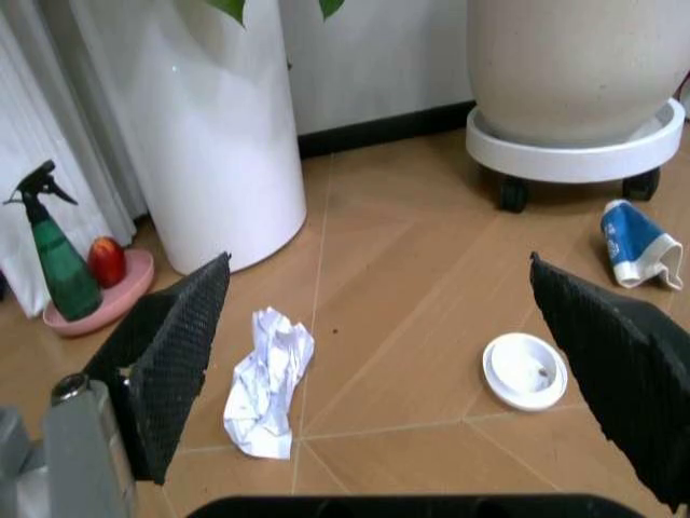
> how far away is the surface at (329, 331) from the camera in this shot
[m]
0.561 metres, roughly.
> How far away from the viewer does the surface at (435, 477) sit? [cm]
It's roughly 37.6 centimetres from the lens.
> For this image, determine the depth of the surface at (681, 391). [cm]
I'd say 6.9 centimetres.
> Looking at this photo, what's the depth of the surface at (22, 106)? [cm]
Roughly 65.7 centimetres.
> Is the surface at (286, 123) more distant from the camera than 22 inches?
yes
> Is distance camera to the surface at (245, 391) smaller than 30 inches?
yes
